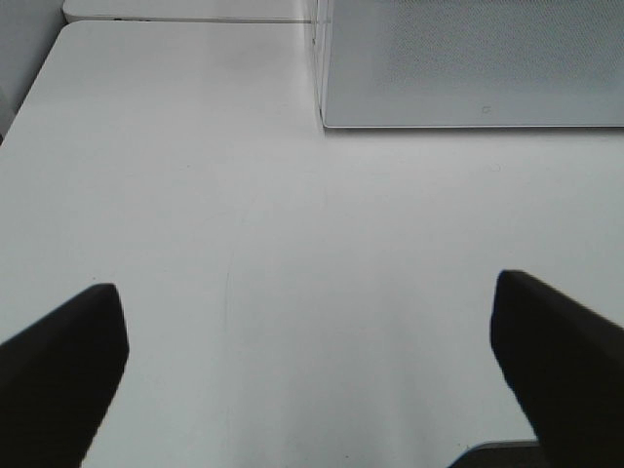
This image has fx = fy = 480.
**Question:** So how far is the spot at column 515, row 19 from the spot at column 590, row 34 (inches)?
**Answer:** About 3.1 inches.

**Question:** How far does the spot at column 590, row 34 lie from the point of view of this shot (inches)?
**Answer:** About 17.9 inches.

**Question:** What's the distance from my viewpoint to the spot at column 223, row 331 (inches)?
**Answer:** About 14.9 inches.

**Question:** Which is closest to the camera between the spot at column 604, row 220 and the spot at column 275, row 116?
**Answer:** The spot at column 604, row 220.

